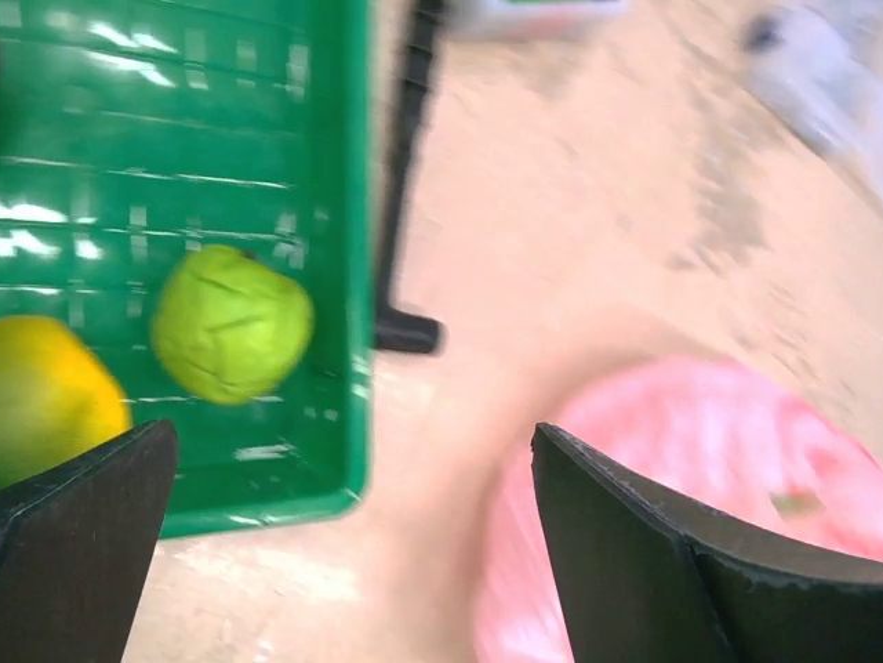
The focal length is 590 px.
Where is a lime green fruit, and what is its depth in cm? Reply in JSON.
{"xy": [233, 316], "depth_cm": 24.8}
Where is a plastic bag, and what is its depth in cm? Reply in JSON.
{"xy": [693, 420], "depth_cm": 37.4}
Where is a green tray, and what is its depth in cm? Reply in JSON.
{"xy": [169, 138], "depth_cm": 28.3}
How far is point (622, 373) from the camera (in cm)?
39.8
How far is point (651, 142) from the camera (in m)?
0.419
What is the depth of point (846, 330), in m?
0.529
